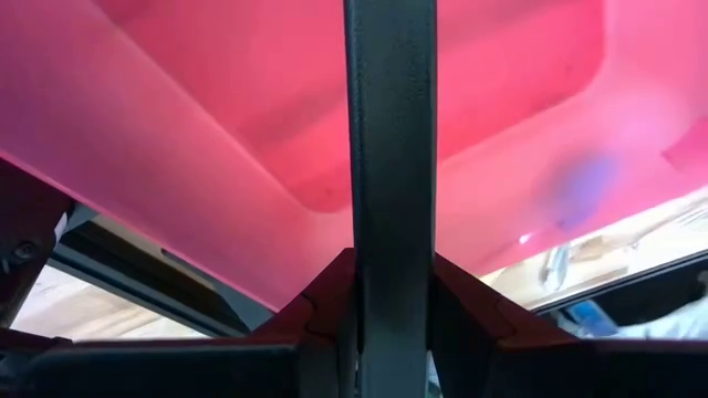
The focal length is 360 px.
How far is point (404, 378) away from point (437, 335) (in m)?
0.014

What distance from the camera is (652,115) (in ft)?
0.652

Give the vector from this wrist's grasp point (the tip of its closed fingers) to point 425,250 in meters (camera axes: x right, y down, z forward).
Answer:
(0.005, -0.009, -0.032)

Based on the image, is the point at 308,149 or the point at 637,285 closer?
the point at 308,149

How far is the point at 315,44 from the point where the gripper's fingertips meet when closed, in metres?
0.093

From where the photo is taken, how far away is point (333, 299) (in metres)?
0.072

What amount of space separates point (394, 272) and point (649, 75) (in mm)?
190

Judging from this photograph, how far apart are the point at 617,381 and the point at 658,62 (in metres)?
0.205

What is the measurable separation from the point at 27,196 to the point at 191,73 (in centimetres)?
7.1

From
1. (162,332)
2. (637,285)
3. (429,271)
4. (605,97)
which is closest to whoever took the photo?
(429,271)

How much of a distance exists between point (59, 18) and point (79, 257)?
122 mm

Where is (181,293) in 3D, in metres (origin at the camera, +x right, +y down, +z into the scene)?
(-0.114, 0.059, 0.231)

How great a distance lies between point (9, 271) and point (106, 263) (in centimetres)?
9.6

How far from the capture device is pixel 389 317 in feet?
0.273

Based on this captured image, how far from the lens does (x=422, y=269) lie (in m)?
0.079

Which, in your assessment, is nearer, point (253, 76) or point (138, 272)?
point (253, 76)

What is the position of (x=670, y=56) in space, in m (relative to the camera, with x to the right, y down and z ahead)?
(0.153, -0.071, 0.173)

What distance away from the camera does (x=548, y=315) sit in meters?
0.368

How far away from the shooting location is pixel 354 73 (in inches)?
2.67

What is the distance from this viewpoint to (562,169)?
0.221 meters

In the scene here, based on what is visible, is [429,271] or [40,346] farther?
[40,346]

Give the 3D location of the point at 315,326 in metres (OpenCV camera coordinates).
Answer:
(-0.007, 0.021, 0.061)

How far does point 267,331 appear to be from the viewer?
0.060 m

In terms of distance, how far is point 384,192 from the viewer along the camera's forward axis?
0.074m

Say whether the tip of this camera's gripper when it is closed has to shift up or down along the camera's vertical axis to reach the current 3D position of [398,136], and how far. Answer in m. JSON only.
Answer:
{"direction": "up", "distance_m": 0.032}

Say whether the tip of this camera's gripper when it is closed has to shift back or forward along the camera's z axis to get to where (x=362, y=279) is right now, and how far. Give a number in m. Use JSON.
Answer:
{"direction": "back", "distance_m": 0.029}

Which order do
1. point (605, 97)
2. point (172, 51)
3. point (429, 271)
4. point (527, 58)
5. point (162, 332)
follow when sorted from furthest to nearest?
point (162, 332) > point (605, 97) > point (527, 58) > point (172, 51) > point (429, 271)
